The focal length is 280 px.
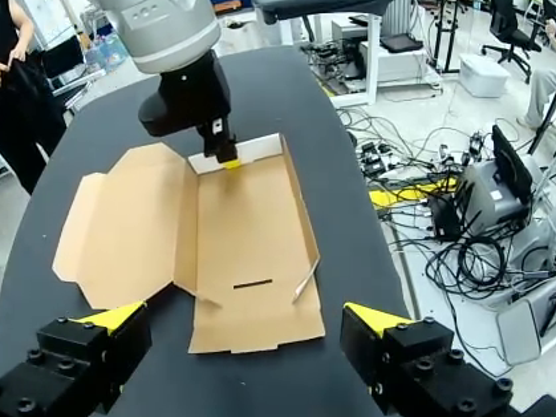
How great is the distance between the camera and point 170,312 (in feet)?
0.969

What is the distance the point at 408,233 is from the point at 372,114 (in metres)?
0.902

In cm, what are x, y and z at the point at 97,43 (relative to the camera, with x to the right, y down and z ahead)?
(-235.1, -225.4, 269.9)

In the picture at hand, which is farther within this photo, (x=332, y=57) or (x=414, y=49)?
(x=332, y=57)

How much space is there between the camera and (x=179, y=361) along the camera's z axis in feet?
0.855

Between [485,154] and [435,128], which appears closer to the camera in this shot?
[485,154]

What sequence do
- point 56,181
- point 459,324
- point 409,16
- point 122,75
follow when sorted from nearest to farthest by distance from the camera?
point 56,181
point 459,324
point 409,16
point 122,75

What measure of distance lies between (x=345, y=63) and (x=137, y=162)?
188.7cm

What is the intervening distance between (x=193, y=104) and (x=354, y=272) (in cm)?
25.8

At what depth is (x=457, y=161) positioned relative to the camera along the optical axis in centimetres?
131.4

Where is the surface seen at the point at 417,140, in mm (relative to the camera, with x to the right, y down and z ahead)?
(822, -392, 1463)

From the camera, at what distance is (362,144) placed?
148.3 cm

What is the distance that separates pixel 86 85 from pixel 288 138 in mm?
1309

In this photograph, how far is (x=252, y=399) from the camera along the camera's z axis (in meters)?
0.233

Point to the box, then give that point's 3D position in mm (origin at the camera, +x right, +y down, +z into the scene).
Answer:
[246, 226], at (-40, 23, 352)

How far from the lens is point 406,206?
110.2 cm

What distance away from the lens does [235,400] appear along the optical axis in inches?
9.18

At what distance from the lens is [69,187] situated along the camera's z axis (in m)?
0.456
